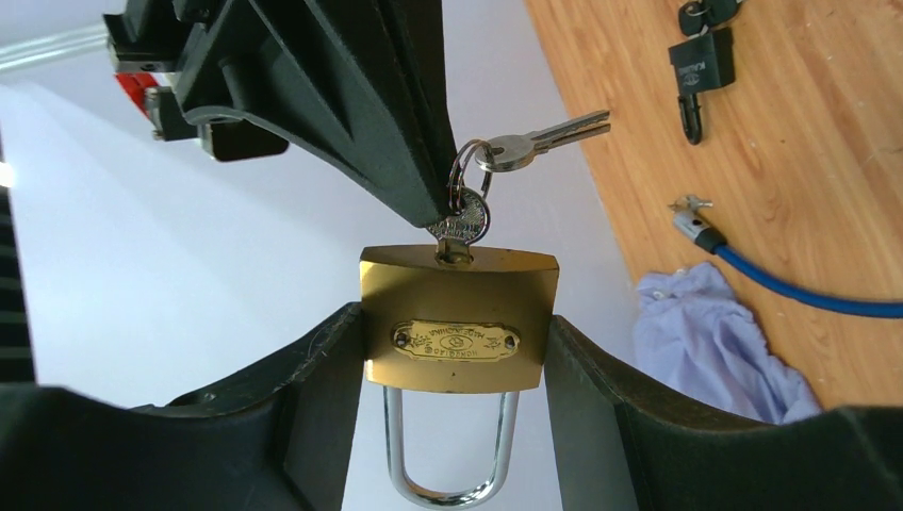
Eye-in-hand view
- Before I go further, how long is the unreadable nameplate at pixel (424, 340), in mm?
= 37
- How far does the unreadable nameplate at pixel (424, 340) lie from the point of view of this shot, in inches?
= 5.3
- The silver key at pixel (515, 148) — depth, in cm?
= 13.3
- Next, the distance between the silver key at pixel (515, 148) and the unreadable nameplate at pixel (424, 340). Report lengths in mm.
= 62
